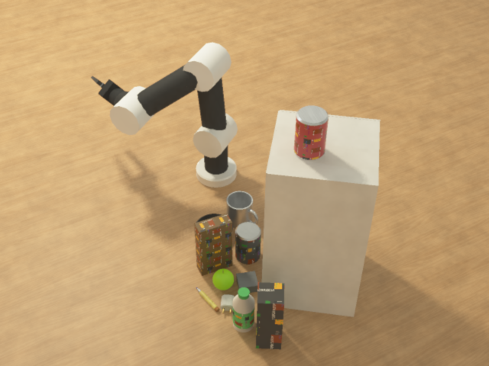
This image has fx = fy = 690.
distance the spot at pixel <284, 199> and the can @ <247, 242>
In meters, please. Digits only.
0.36
Estimate the real-world distance between the box @ <270, 315> and the mug @ <241, 203>. In meters, please. Digits only.
0.53
By what amount is the mug @ <241, 203> deeper than the box @ <270, 315> in meters? Digits only.
0.45
From where this photo was taken, how far away is the charger @ <227, 303> in meters? Digits only.
1.89
At what distance from the camera does the spot at pixel <303, 347> appear in meters? Digits only.
1.82
How long would a straight line from the spot at pixel <294, 274> to the charger @ <227, 303> be in meters? Digits only.
0.22
What's the distance from my viewpoint to the can @ <247, 242> in meters? Digits only.
1.96
